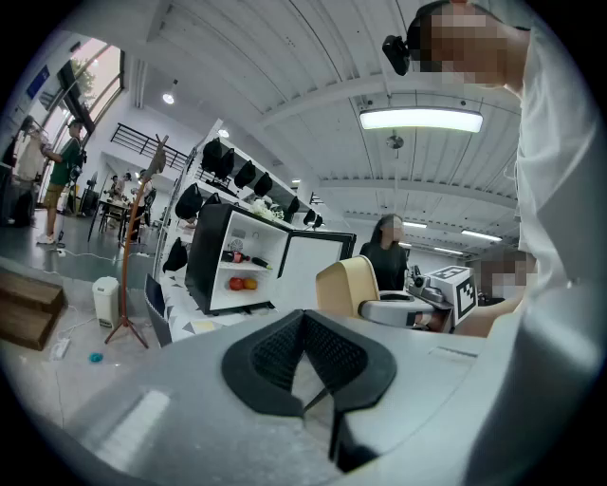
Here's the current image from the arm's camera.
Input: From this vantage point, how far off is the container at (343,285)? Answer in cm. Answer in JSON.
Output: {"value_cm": 20.6}
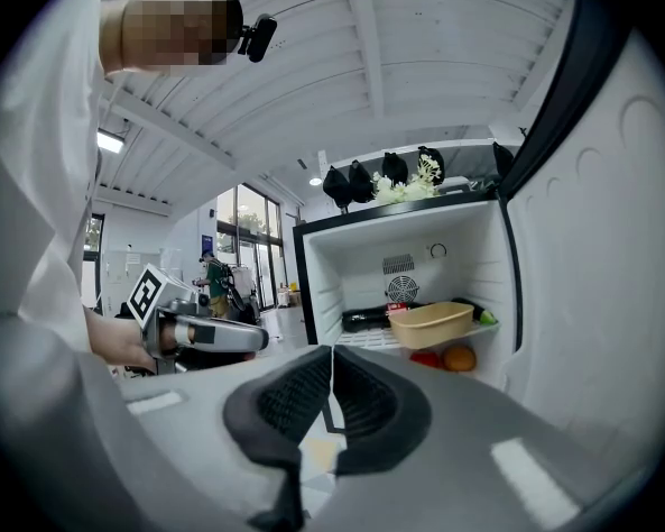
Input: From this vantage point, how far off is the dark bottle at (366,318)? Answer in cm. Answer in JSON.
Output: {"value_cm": 41.1}
